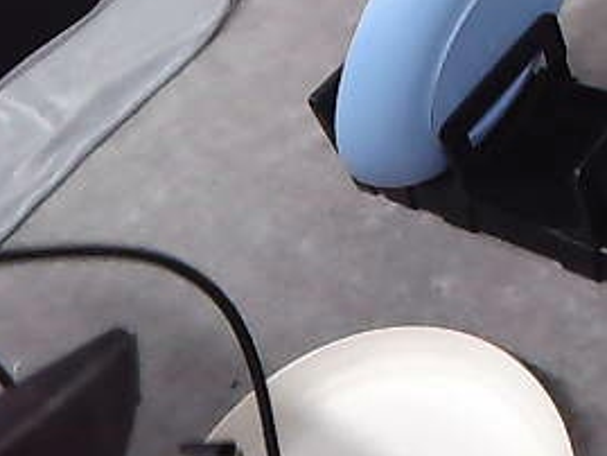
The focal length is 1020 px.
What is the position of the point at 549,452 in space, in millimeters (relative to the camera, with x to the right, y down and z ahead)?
(107, 98, 447)

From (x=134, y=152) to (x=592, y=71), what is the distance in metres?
0.344

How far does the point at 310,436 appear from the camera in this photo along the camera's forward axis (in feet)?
1.742

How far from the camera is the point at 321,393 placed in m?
0.533

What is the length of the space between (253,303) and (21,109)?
1.204ft

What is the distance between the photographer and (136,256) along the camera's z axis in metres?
0.676

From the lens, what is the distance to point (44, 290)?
70.9 centimetres

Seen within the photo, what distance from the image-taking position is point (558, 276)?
1.727ft

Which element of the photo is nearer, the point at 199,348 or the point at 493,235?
the point at 493,235

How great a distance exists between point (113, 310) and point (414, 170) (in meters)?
0.226

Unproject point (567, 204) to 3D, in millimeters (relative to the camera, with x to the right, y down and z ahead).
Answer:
(141, -12, 538)

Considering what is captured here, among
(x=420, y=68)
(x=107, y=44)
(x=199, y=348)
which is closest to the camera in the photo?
(x=420, y=68)

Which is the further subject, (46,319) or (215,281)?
(46,319)

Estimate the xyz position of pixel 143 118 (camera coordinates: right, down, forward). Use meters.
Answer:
(-0.121, -0.085, 0.807)

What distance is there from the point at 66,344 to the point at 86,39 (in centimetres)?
36.0

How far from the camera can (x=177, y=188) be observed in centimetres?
72.4

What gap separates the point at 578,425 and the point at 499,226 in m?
0.126

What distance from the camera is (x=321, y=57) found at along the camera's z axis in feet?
2.501

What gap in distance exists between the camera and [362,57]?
472 mm

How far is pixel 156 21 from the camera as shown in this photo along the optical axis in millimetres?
903

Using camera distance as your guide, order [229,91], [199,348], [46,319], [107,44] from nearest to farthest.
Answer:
[199,348] → [46,319] → [229,91] → [107,44]

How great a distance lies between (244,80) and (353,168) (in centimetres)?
27.6
